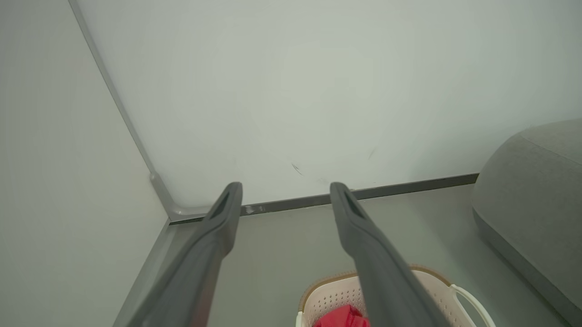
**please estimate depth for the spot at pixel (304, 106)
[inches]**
27.9 in

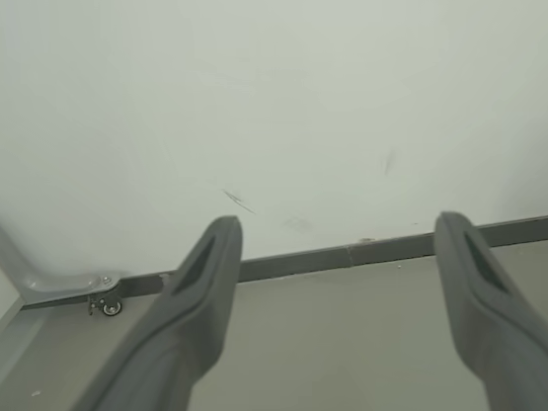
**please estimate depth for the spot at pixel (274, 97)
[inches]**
29.8 in

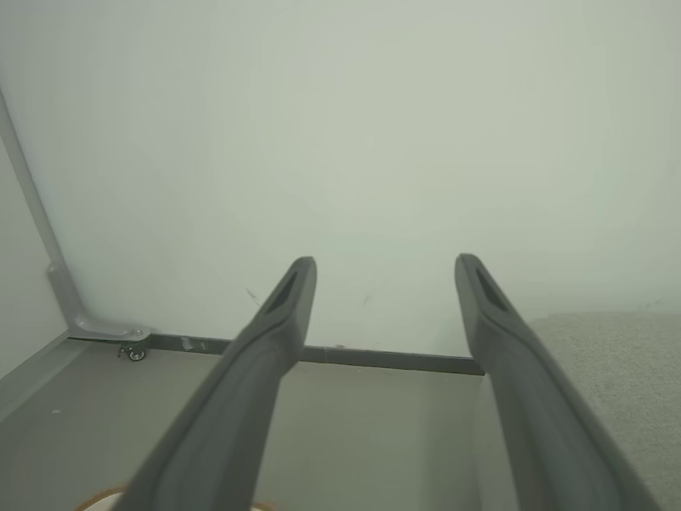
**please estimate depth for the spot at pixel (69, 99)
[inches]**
29.9 in

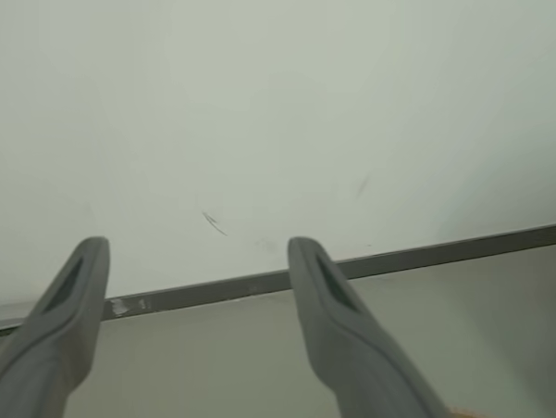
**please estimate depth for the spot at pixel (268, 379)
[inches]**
29.0 in

